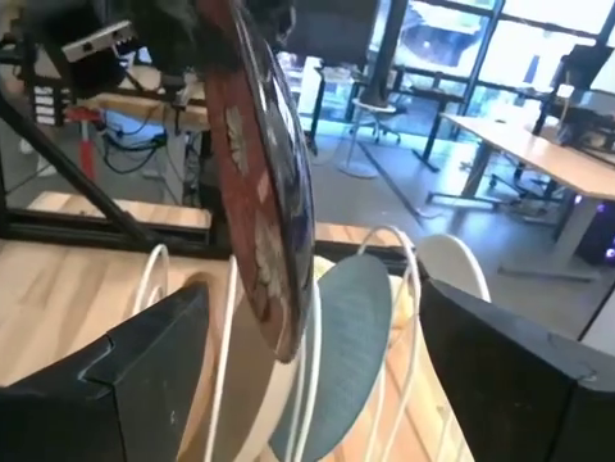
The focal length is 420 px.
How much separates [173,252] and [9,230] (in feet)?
0.835

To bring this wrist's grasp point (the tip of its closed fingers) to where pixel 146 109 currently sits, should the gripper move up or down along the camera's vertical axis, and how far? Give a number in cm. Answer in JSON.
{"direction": "up", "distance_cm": 53.4}

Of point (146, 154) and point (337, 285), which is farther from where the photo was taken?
point (146, 154)

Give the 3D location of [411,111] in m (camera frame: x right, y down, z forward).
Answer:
(1.058, -1.220, 4.271)

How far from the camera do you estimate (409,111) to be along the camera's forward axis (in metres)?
4.268

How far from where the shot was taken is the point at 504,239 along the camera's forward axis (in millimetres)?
3322

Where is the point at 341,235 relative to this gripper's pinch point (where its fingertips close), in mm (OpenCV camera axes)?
(63, -9, 745)

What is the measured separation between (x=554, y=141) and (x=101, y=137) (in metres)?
3.343

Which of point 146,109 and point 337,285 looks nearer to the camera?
point 337,285

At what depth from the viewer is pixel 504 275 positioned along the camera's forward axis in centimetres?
278.9

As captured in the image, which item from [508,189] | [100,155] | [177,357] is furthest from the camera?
[508,189]

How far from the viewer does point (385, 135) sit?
171.43 inches

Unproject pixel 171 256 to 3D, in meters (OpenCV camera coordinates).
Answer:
(-0.227, 0.041, 0.684)

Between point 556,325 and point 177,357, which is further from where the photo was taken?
point 556,325

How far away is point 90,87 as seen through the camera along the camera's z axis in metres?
0.268

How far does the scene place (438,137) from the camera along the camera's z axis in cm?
437.1

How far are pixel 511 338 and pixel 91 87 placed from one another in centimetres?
28.8

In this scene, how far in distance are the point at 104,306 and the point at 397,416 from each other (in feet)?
1.309

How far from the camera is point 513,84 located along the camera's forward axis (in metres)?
4.367

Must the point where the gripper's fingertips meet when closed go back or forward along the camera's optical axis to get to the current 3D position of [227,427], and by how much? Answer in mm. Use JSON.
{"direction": "forward", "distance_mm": 219}

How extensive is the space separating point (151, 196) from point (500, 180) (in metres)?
3.243

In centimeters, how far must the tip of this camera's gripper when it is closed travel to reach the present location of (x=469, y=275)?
27.6

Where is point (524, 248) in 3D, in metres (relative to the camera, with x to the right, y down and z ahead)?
(1.653, 0.131, 3.236)

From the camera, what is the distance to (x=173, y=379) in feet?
0.258

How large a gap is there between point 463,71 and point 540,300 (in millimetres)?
2712

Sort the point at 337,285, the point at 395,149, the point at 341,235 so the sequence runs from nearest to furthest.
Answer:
1. the point at 337,285
2. the point at 341,235
3. the point at 395,149

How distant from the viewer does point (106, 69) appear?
0.893ft
